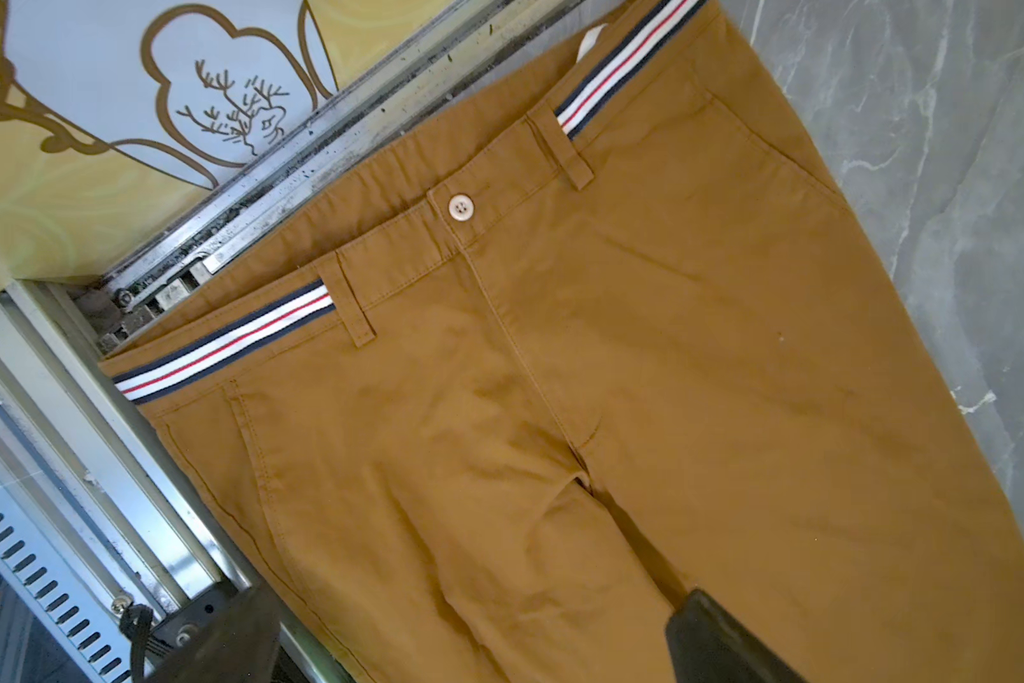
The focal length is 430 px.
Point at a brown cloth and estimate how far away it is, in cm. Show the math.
Position in the image: (559, 383)
Endpoints: (352, 674), (919, 342)
Apparent span = sqrt((919 - 352)^2 + (674 - 342)^2) = 657 px
Real span ≈ 45.1 cm
Distance from the camera = focal length * real span / apparent span = 430 * 45.1 / 657 = 29.5 cm
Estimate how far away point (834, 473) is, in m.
0.287
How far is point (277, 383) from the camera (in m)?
0.270
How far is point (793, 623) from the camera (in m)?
0.295
